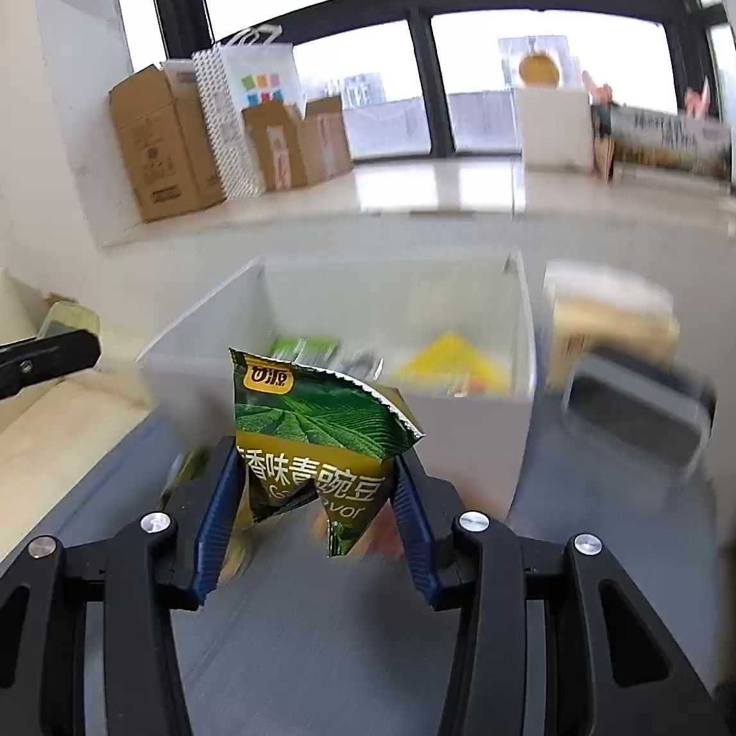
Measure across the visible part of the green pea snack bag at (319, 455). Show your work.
Real span ≈ 4.5 cm
Endpoints: (236, 418), (390, 488)
Span in pixels = sqrt((390 - 236)^2 + (488 - 418)^2) = 169 px
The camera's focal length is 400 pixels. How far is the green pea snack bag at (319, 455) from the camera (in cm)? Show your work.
Depth = focal length * real span / span in pixels = 400 * 4.5 / 169 = 10.7 cm
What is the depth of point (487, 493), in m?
0.224
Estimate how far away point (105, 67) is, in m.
0.748
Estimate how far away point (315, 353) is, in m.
0.445
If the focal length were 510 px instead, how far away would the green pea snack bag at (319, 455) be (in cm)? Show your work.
Depth = focal length * real span / span in pixels = 510 * 4.5 / 169 = 13.6 cm
